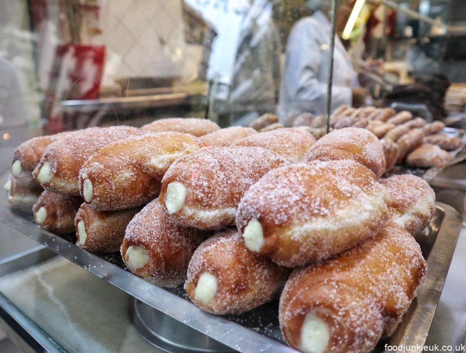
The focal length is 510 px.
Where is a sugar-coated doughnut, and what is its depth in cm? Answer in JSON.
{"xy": [311, 211], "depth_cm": 35.7}
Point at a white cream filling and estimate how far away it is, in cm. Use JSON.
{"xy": [253, 235], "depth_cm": 36.7}
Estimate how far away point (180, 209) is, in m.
0.412
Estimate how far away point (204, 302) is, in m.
0.395
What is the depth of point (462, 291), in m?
0.487
